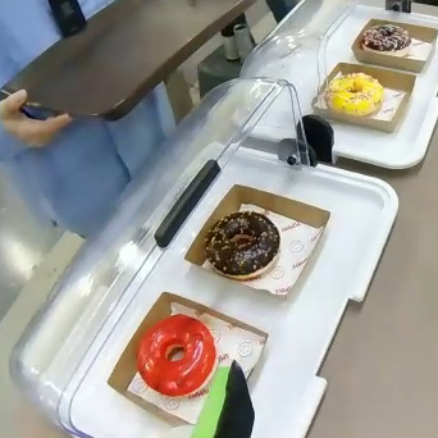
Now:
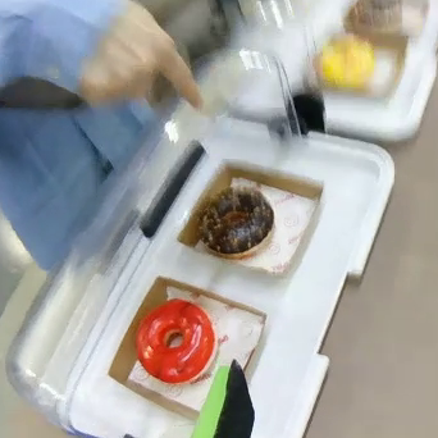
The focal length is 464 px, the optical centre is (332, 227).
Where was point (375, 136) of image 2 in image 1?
[381, 166]
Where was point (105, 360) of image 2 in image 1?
[106, 369]
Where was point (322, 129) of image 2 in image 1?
[329, 161]
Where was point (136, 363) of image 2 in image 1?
[136, 374]
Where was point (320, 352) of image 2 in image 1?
[319, 374]
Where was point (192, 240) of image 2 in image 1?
[199, 259]
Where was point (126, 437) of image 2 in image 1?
out of view
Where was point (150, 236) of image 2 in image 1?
[163, 246]
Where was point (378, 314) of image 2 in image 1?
[377, 339]
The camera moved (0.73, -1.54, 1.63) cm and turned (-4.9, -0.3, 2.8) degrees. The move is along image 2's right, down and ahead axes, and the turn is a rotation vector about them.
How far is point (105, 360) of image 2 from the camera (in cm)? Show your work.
Match in image 1: (106, 369)
Lens distortion: too large to triangulate
Estimated depth ≈ 46.6 cm
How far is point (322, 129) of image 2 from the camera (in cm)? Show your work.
Match in image 1: (329, 161)
Lens distortion: small
Without the rotation = (329, 161) rotated by (4.9, 0.3, -2.8) degrees = (327, 120)
Disparity in y = 120 - 129 = -9 px, too small to triangulate
Estimated depth ≈ 62.5 cm
